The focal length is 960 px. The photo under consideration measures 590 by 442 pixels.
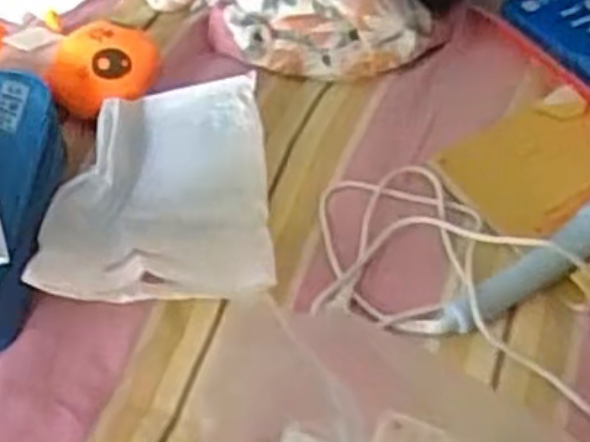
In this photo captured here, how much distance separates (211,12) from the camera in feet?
3.65

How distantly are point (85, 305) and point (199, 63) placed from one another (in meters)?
0.40

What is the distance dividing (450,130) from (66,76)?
399 mm

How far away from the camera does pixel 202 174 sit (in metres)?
0.99

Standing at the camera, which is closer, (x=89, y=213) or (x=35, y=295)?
(x=35, y=295)

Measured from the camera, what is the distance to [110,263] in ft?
2.77

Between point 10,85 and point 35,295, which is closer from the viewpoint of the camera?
point 35,295

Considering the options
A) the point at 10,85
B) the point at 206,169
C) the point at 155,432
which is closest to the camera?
the point at 155,432

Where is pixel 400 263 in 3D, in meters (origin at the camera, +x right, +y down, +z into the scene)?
(0.094, 0.040, 0.888)

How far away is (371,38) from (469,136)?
0.543 feet

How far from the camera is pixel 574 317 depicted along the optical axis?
0.85m

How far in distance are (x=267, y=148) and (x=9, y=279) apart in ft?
1.03

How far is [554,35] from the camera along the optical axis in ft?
3.76

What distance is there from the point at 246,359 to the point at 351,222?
19.4 centimetres

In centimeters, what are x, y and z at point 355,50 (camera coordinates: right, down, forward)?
(6.3, -18.5, 107.9)

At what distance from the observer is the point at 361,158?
0.96 m

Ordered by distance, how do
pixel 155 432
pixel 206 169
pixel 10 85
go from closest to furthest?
pixel 155 432
pixel 10 85
pixel 206 169

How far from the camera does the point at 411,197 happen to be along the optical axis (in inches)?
37.47

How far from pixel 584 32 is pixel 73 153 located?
1.904 ft

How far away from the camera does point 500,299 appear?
861 mm

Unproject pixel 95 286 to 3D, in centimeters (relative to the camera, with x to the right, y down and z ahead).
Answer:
(-17.4, 5.7, 81.9)

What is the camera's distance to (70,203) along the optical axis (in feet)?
3.06
